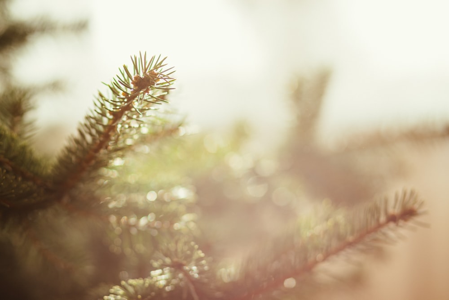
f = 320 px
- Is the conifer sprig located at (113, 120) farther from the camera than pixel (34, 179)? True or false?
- False
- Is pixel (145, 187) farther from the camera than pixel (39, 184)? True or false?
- True
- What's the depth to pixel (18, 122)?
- Its depth is about 0.234 m.
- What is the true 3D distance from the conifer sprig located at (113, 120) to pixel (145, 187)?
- The distance is about 0.091 m.
